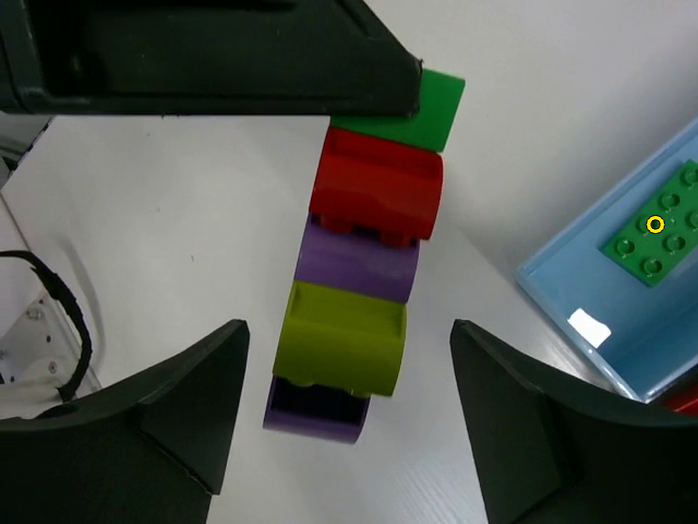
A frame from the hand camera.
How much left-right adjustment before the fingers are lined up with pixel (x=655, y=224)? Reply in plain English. The TCP must translate sideways to align with pixel (x=655, y=224), by 6.4 in right.
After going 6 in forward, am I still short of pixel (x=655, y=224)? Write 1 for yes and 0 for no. 0
